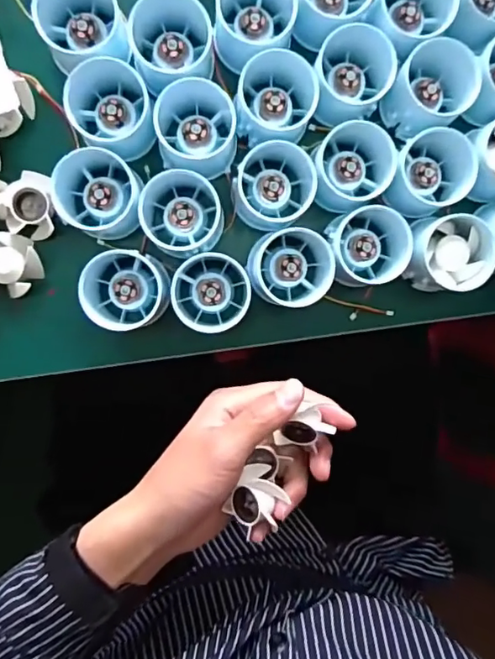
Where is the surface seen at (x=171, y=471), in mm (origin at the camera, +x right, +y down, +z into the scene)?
(-46, 87, 337)

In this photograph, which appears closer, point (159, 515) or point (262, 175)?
point (159, 515)

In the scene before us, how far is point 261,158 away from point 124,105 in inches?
3.87

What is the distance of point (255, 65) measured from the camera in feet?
1.203

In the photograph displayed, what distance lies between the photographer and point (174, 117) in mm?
373

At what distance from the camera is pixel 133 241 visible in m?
0.399

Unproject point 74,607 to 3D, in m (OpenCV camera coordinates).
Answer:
(-0.107, 0.172, 0.346)

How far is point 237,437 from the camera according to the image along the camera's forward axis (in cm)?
32.1

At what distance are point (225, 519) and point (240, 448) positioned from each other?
79 mm

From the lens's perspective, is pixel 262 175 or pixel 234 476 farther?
pixel 262 175

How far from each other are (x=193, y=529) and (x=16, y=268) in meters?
0.211

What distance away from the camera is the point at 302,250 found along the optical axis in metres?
0.390

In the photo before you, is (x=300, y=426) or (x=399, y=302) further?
(x=399, y=302)

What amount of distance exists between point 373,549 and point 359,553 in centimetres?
2.3

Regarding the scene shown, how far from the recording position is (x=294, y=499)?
0.352 meters

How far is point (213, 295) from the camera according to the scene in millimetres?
367

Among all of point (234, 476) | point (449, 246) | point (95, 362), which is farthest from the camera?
point (95, 362)

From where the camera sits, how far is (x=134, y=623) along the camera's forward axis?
1.487ft

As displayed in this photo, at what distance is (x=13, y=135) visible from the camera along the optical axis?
380 mm

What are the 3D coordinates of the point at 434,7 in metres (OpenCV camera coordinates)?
(0.132, -0.229, 0.371)

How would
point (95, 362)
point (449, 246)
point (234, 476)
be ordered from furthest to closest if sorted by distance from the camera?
point (95, 362) > point (449, 246) > point (234, 476)

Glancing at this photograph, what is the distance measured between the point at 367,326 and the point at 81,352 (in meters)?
0.214
